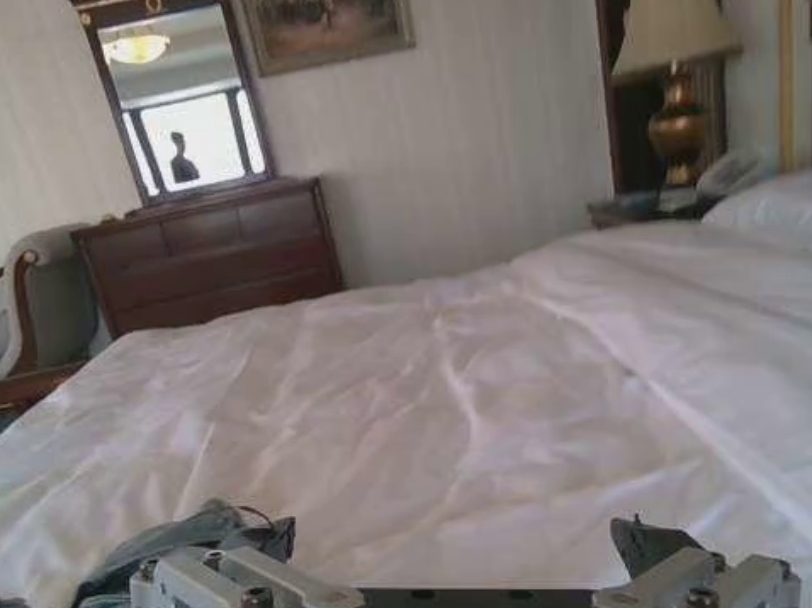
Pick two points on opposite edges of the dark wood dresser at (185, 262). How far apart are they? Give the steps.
Actual size: about 112.8 cm
Opposite edges: (94, 283), (330, 230)
Size in the image = sqrt((330 - 94)^2 + (283 - 230)^2) = 242 px
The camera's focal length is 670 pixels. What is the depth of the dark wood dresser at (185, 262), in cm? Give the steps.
Distance from the camera = focal length * actual size / size in the image = 670 * 112.8 / 242 = 312.3 cm
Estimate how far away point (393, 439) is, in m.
0.847
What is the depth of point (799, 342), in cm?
74.7
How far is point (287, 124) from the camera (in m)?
3.418
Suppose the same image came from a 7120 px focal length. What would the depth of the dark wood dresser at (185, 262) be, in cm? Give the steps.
Distance from the camera = focal length * actual size / size in the image = 7120 * 112.8 / 242 = 3318.7 cm
